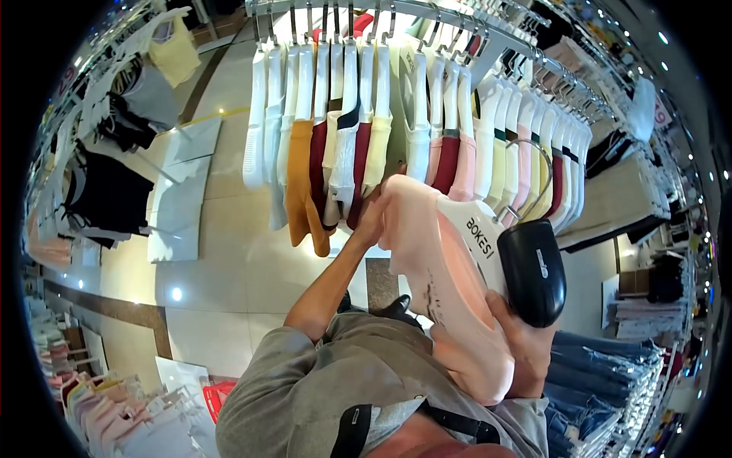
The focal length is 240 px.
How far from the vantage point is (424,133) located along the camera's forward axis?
33.2 centimetres

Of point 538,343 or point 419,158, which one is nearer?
point 538,343

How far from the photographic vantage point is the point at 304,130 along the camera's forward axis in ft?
0.97

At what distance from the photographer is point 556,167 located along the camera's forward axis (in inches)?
13.89

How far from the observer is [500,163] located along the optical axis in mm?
347

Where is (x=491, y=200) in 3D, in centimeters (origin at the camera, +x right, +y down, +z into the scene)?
(20.1, -8.0, 37.5)

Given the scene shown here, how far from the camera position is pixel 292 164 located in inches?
12.03

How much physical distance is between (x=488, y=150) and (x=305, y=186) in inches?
11.84

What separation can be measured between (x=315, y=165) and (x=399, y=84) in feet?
0.81

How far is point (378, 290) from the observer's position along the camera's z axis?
1541 millimetres

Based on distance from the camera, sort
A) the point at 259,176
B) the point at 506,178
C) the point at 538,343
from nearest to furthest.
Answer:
the point at 538,343 → the point at 259,176 → the point at 506,178

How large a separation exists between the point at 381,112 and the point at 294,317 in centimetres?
37.9

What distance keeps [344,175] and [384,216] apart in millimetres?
144

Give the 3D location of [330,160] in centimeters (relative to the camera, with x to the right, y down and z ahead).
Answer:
(-7.1, -12.9, 33.0)

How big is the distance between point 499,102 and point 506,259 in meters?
0.30

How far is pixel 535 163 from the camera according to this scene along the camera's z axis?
354mm

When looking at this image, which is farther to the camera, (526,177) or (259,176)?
(526,177)

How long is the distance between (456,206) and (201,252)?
1.84m

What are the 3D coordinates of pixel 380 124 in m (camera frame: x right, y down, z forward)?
(0.004, -0.181, 0.317)

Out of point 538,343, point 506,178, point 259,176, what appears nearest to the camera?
point 538,343

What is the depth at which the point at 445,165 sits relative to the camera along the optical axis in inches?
14.04

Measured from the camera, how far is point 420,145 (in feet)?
1.11

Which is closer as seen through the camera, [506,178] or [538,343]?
[538,343]
